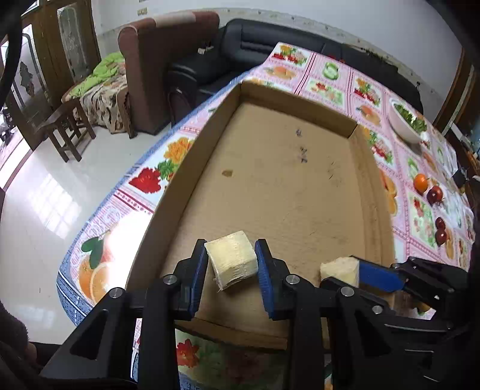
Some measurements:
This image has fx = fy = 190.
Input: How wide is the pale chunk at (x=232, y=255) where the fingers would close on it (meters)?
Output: My estimate is 0.026 m.
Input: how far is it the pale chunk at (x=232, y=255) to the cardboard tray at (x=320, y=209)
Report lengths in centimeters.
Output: 11.9 cm or so.
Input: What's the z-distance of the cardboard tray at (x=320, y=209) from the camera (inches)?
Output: That's 6.9 in.
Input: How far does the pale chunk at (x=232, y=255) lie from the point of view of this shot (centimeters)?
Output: Its depth is about 10.1 cm.
